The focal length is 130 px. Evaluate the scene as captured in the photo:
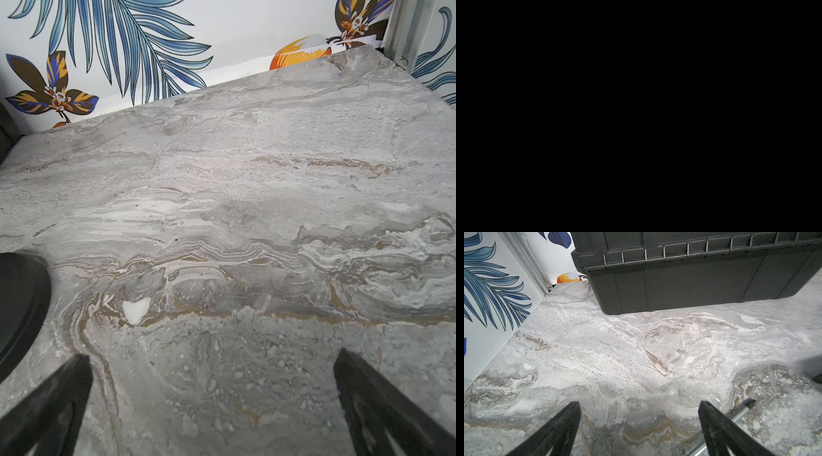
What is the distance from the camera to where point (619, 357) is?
195 mm

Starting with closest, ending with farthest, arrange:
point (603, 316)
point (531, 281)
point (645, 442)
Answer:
point (645, 442)
point (603, 316)
point (531, 281)

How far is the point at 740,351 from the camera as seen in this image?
18.4 cm

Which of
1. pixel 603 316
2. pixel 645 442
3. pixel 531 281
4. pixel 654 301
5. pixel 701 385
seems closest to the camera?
pixel 645 442

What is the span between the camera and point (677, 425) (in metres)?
0.134

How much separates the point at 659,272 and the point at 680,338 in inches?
4.04

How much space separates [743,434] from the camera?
63mm

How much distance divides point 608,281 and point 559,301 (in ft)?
0.643

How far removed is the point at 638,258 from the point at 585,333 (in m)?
0.152

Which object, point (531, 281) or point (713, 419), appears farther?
point (531, 281)

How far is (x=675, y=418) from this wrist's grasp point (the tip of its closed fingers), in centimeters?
6.7

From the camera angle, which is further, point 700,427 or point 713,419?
point 700,427

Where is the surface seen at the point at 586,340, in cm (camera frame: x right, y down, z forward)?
(-9.6, 0.4, 22.4)

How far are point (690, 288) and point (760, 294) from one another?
13.8cm

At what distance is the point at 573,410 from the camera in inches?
3.56

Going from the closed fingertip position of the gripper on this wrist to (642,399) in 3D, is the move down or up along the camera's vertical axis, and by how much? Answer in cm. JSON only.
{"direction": "down", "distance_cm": 2.0}

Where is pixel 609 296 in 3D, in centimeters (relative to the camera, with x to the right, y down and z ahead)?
(-5.5, -6.8, 21.9)

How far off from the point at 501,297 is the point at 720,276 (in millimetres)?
467

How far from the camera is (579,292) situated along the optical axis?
0.337 metres

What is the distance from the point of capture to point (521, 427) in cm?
14.5

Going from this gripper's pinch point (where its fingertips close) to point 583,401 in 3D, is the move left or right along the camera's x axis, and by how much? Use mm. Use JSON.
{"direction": "left", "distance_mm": 72}

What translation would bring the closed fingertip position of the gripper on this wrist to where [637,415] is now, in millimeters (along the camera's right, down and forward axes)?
(-4, 32, 48)

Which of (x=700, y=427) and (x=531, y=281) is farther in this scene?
(x=531, y=281)

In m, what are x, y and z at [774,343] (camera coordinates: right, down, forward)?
(0.202, 0.008, 0.188)

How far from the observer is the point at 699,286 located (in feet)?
0.693

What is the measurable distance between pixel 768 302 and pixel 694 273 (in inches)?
6.89

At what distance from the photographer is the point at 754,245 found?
0.163 metres
